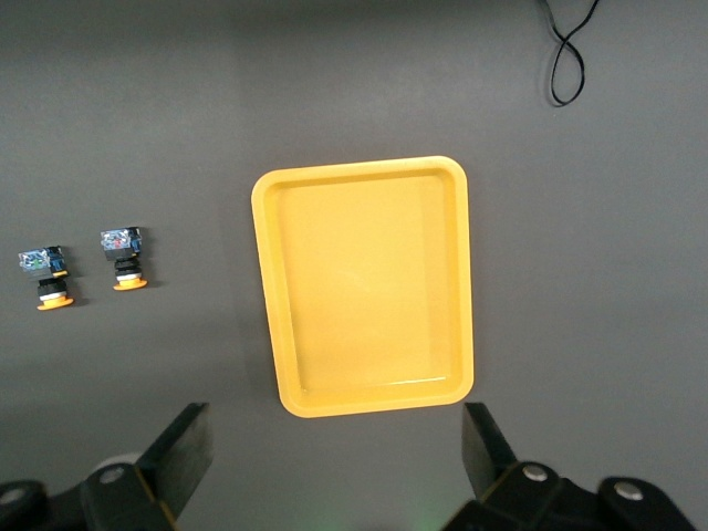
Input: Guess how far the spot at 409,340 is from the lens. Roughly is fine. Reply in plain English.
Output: The camera is 60 cm from the spot at 409,340.
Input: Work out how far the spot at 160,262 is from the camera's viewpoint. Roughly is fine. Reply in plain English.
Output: I'd say 57 cm.
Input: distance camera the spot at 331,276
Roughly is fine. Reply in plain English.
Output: Depth: 57 cm.
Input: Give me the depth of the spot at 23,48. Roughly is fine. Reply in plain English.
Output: It's 51 cm away.
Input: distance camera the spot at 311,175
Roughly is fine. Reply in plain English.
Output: Looks like 52 cm.
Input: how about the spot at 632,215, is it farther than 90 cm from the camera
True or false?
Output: False
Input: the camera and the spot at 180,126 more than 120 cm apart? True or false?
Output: False
